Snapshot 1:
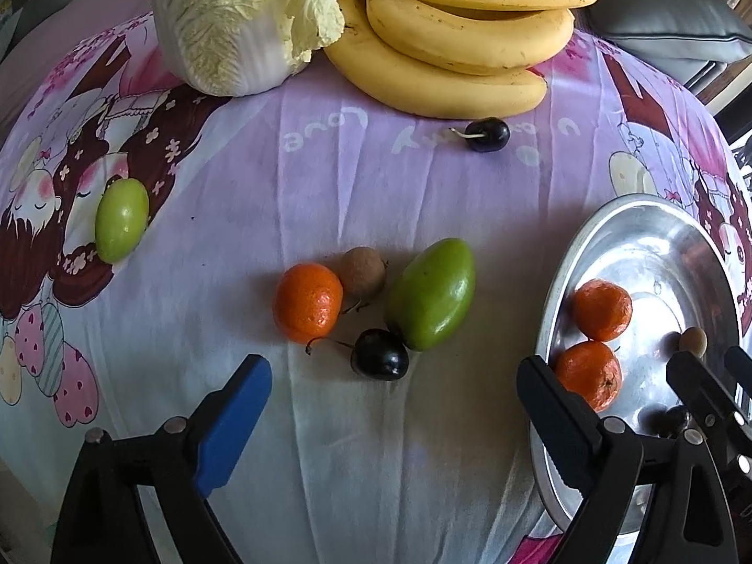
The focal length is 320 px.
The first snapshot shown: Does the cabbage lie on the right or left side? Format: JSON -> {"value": "left"}
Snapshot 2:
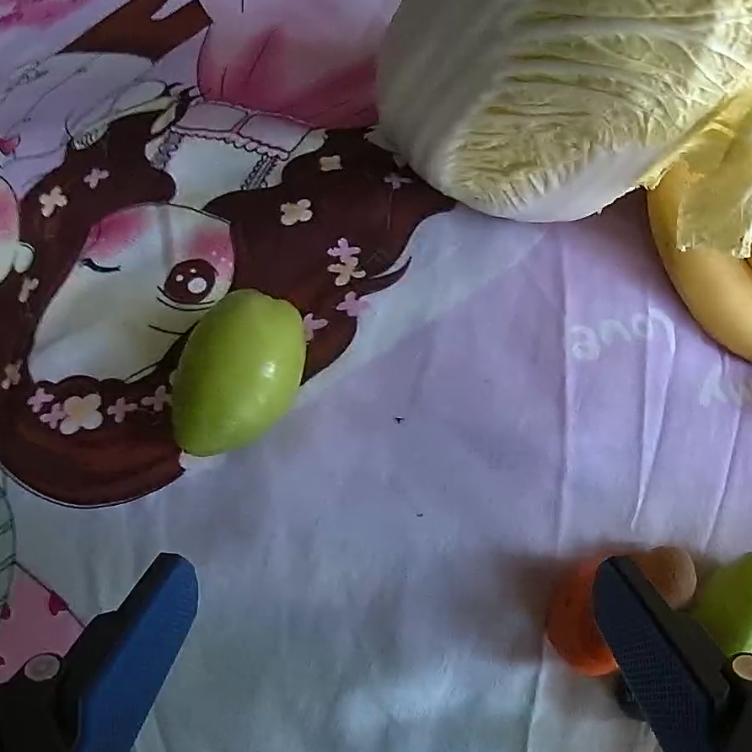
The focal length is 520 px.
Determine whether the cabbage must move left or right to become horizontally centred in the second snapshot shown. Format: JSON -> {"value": "left"}
